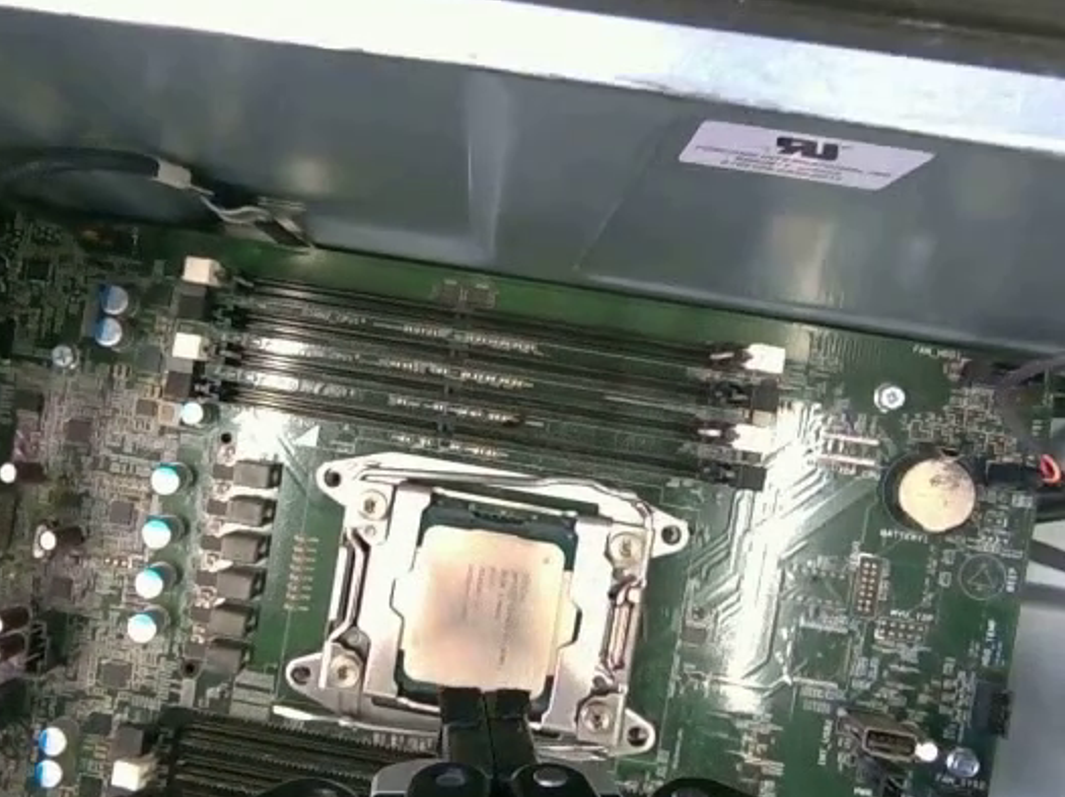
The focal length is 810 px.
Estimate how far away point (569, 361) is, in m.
0.22
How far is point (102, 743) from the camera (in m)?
0.23
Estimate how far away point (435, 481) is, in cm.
22.1
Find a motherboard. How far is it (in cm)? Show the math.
Position in the image: (325, 485)
Opposite edges: (5, 549), (1025, 549)
Span in the image = 1025 - 5 = 1020 px
Physical span ~ 28.4 cm
Distance from the camera = focal length * physical span / span in the image = 810 * 28.4 / 1020 = 22.6 cm
